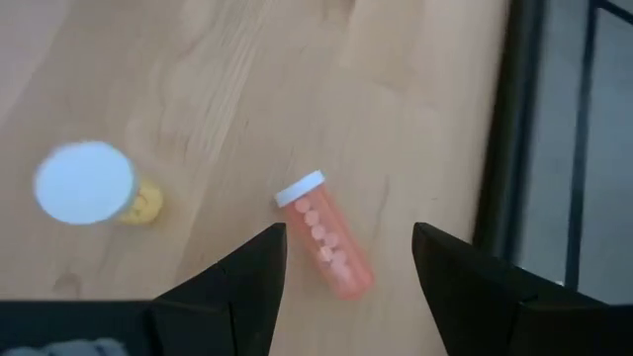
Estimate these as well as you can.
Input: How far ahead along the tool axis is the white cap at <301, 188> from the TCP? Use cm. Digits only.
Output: 5
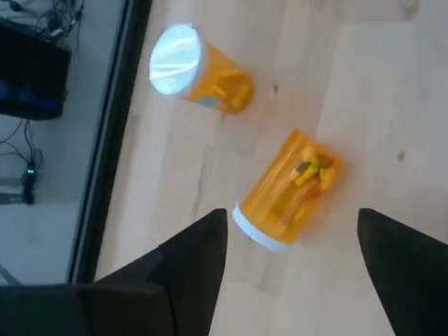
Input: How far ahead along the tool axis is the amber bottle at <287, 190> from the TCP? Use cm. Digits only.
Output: 6
